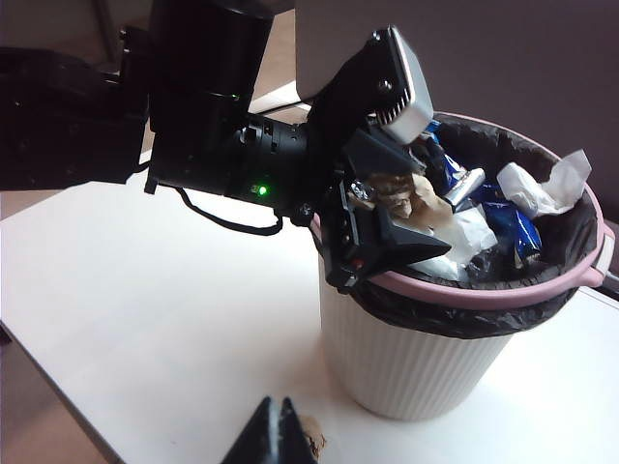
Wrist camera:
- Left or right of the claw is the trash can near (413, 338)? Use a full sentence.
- The trash can near (413, 338) is positioned to the gripper's right.
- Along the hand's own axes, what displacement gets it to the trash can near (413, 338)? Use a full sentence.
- In gripper coordinates, the offset from the fingertips to the trash can near (413, 338) is 84 mm to the right, 179 mm down and 197 mm forward.
